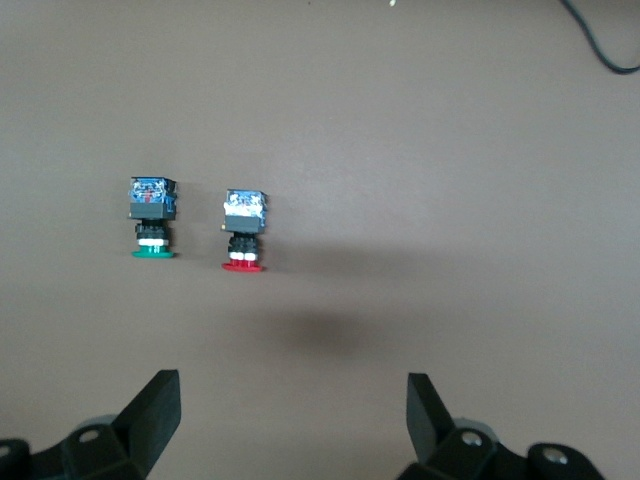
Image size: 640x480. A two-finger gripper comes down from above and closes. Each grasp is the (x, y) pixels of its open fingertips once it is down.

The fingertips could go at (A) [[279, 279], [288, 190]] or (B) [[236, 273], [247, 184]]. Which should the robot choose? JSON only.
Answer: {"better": "B", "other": "misses"}

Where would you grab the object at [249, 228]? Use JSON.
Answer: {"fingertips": [[216, 228], [276, 231]]}

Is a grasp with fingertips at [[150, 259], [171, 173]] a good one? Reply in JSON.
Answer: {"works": true}

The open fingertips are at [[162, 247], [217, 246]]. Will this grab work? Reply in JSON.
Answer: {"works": false, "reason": "finger_hits_object"}

